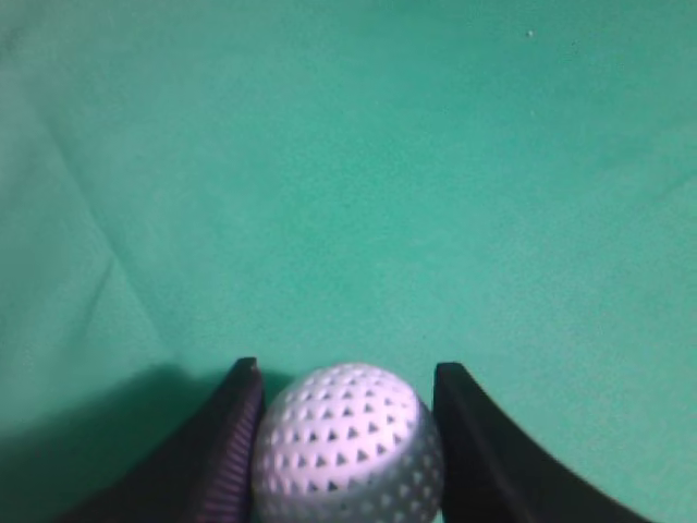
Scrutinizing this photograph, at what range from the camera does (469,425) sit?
8.8 cm

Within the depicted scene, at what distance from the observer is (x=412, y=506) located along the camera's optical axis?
9.1 centimetres

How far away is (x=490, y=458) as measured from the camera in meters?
0.08

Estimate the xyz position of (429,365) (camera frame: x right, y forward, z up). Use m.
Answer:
(0.023, 0.154, -0.036)

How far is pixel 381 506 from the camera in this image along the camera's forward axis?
3.51 inches

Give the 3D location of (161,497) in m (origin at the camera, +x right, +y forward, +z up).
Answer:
(-0.024, 0.068, -0.032)

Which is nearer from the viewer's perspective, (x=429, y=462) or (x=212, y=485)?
(x=212, y=485)

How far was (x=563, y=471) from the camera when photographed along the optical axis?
7.6cm

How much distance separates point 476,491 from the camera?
0.08 meters

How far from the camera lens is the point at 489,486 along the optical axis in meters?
0.07

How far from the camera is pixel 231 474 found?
3.32 inches

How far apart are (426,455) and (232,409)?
35mm

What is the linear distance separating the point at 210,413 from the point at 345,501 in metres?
0.03

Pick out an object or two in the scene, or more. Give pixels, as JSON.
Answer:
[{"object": "white dimpled ball", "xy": [350, 442]}]
